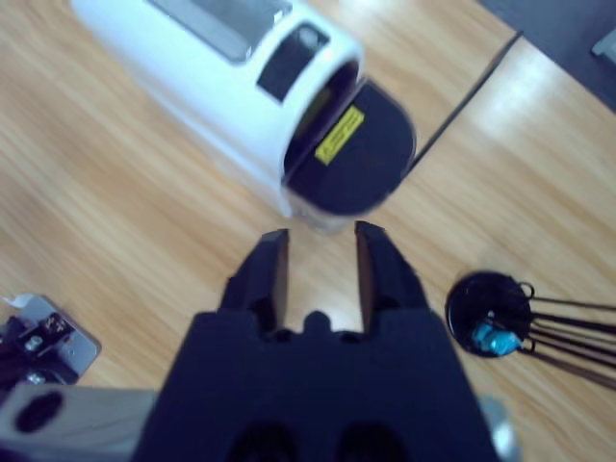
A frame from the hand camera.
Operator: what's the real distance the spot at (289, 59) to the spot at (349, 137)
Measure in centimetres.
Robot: 7.1 cm.
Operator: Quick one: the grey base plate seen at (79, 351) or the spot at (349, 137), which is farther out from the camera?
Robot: The grey base plate seen at (79, 351).
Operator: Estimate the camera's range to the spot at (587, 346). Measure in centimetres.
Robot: 30.4 cm.
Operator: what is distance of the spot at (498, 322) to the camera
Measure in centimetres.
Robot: 34.0 cm.
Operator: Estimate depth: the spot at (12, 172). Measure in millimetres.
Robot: 367 mm.
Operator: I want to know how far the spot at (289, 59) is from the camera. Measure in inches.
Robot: 6.3 in.
